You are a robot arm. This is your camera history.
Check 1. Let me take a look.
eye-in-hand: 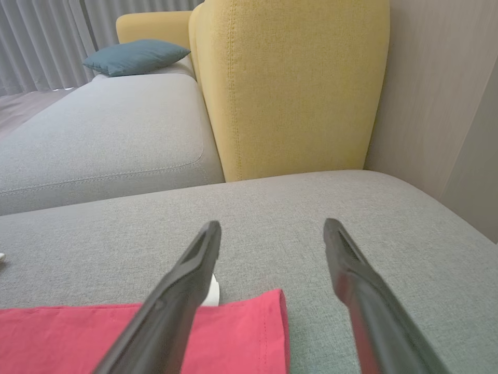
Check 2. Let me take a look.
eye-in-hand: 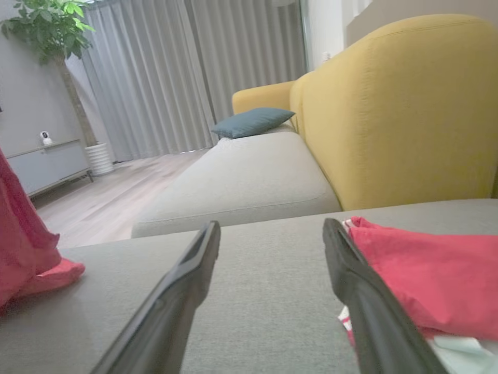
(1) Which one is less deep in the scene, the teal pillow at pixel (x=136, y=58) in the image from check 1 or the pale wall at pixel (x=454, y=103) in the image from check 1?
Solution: pale wall
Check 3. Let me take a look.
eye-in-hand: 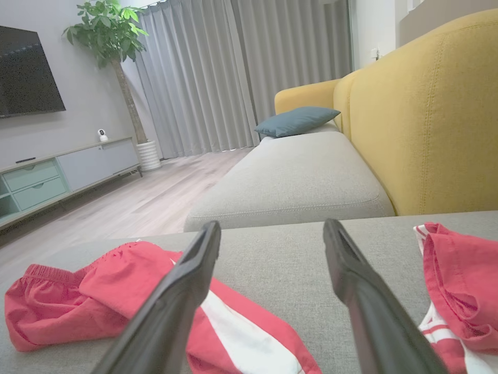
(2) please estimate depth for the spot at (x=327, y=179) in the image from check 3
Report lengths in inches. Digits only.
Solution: 27
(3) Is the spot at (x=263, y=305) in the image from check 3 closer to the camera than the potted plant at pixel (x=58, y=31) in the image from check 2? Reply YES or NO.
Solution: YES
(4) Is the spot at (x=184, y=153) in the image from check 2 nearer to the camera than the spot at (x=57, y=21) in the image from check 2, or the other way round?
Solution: spot at (x=57, y=21) in the image from check 2
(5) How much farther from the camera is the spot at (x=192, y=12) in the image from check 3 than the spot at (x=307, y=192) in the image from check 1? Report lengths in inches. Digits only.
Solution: 126
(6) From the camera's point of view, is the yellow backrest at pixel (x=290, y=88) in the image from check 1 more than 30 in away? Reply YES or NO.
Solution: NO
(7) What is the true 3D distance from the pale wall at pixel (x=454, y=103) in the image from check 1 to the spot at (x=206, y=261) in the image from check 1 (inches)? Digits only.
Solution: 17
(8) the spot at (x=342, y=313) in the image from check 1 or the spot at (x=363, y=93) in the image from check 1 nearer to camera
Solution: spot at (x=342, y=313) in the image from check 1
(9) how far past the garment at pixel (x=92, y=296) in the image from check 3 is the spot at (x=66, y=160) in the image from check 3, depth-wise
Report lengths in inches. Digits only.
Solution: 81
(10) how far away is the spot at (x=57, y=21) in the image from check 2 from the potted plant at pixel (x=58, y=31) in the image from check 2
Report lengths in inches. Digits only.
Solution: 4
